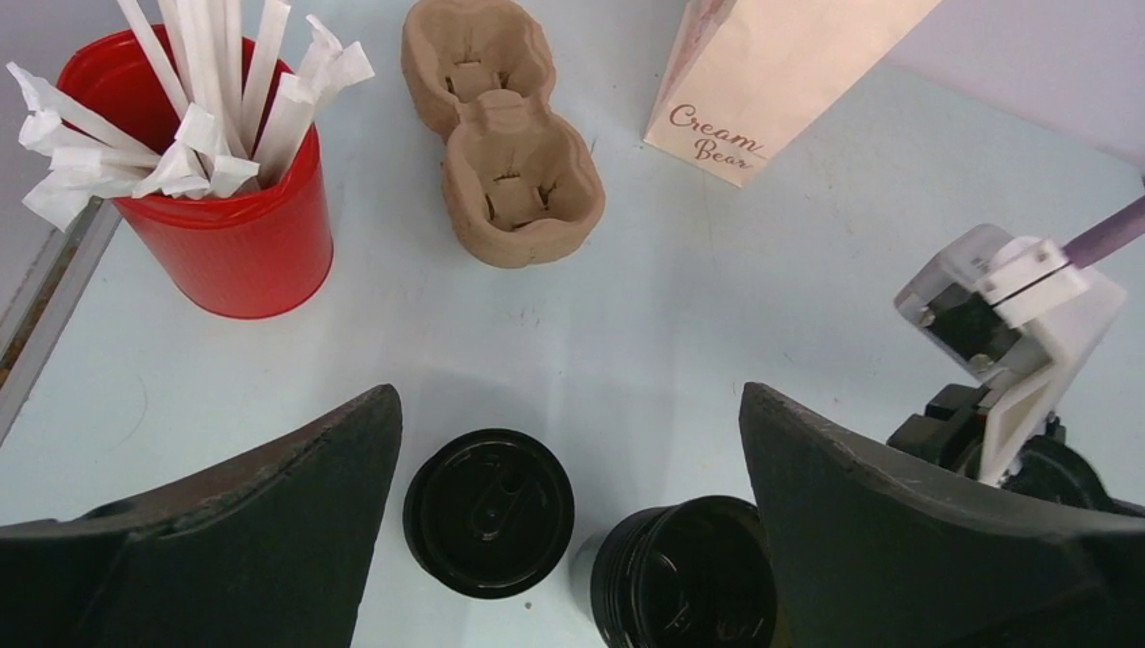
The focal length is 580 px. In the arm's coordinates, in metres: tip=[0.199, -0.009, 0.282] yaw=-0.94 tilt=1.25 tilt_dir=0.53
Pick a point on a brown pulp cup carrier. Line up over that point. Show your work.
Brown pulp cup carrier: at (523, 189)
Going straight down, the gripper lands at: (472, 476)
Gap right in the image ≈ 0.033 m
Gap up in the image ≈ 0.223 m
Image right, in the arm's axes = (cos(yaw), sin(yaw)) = (cos(-0.94), sin(-0.94)) = (0.590, -0.808)
Image up, in the arm's axes = (-sin(yaw), cos(yaw)) = (0.808, 0.590)
Move = gap right × image right + gap up × image up = 0.033 × (0.590, -0.808) + 0.223 × (0.808, 0.590) = (0.200, 0.105) m
Goal = tip + move = (0.199, -0.009) + (0.200, 0.105) = (0.399, 0.096) m
Distance to move = √(0.200² + 0.105²) = 0.226 m
Lined up to begin with (within 0.02 m)? 0.226 ≥ 0.02, so no
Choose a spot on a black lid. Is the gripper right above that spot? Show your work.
Black lid: at (490, 506)
Going straight down, the gripper lands at: (472, 476)
Gap right in the image ≈ 0.013 m
Gap up in the image ≈ -0.017 m
Image right, in the arm's axes = (cos(yaw), sin(yaw)) = (cos(-0.94), sin(-0.94)) = (0.590, -0.808)
Image up, in the arm's axes = (-sin(yaw), cos(yaw)) = (0.808, 0.590)
Move = gap right × image right + gap up × image up = 0.013 × (0.590, -0.808) + (-0.017) × (0.808, 0.590) = (-0.006, -0.021) m
Goal = tip + move = (0.199, -0.009) + (-0.006, -0.021) = (0.193, -0.030) m
Distance to move = √((-0.006)² + (-0.021)²) = 0.022 m
Lined up (within 0.02 m)? 0.022 ≥ 0.02, so no
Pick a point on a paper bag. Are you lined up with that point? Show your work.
Paper bag: at (768, 54)
Going straight down, the gripper lands at: (472, 476)
Gap right in the image ≈ 0.201 m
Gap up in the image ≈ 0.310 m
Image right, in the arm's axes = (cos(yaw), sin(yaw)) = (cos(-0.94), sin(-0.94)) = (0.590, -0.808)
Image up, in the arm's axes = (-sin(yaw), cos(yaw)) = (0.808, 0.590)
Move = gap right × image right + gap up × image up = 0.201 × (0.590, -0.808) + 0.310 × (0.808, 0.590) = (0.369, 0.020) m
Goal = tip + move = (0.199, -0.009) + (0.369, 0.020) = (0.568, 0.011) m
Distance to move = √(0.369² + 0.020²) = 0.370 m
Lined up (within 0.02 m)? 0.370 ≥ 0.02, so no
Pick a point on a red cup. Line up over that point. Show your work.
Red cup: at (241, 249)
Going straight down, the gripper lands at: (472, 476)
Gap right in the image ≈ -0.132 m
Gap up in the image ≈ 0.110 m
Image right, in the arm's axes = (cos(yaw), sin(yaw)) = (cos(-0.94), sin(-0.94)) = (0.590, -0.808)
Image up, in the arm's axes = (-sin(yaw), cos(yaw)) = (0.808, 0.590)
Move = gap right × image right + gap up × image up = -0.132 × (0.590, -0.808) + 0.110 × (0.808, 0.590) = (0.011, 0.172) m
Goal = tip + move = (0.199, -0.009) + (0.011, 0.172) = (0.210, 0.163) m
Distance to move = √(0.011² + 0.172²) = 0.172 m
Lined up to begin with (within 0.02 m)? 0.172 ≥ 0.02, so no
